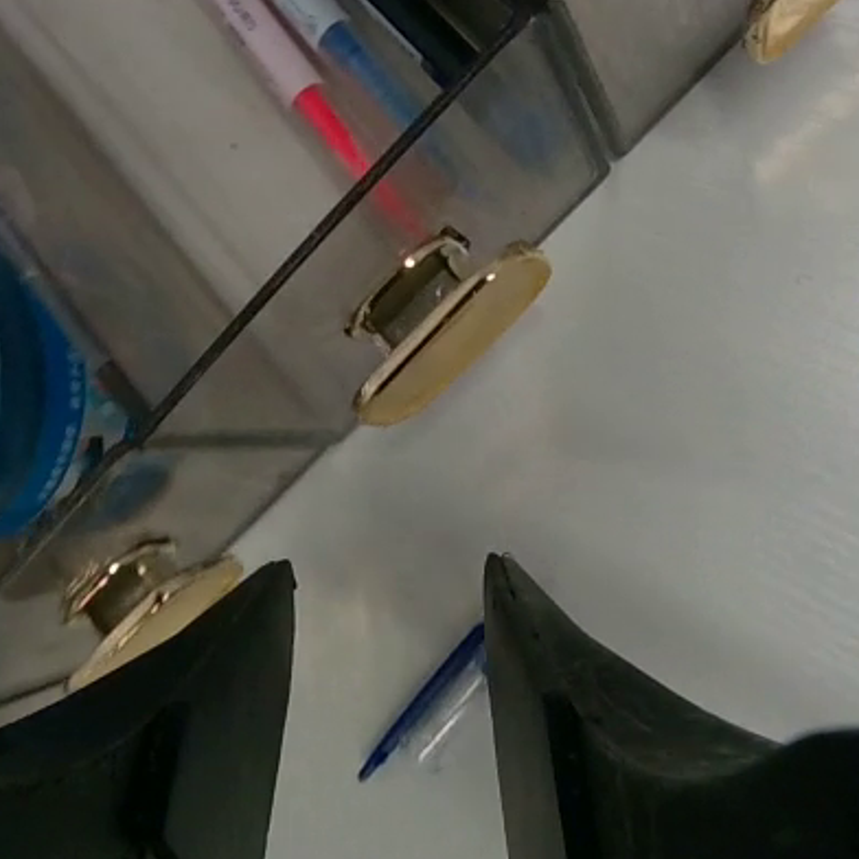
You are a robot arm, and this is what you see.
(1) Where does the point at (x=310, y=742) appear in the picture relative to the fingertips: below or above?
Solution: In the picture, the point at (x=310, y=742) is below the fingertips.
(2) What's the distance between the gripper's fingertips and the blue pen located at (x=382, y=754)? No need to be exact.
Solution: About 6 cm straight-line.
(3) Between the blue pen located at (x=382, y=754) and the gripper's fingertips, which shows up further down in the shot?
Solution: In the shot, the blue pen located at (x=382, y=754) appears further down.
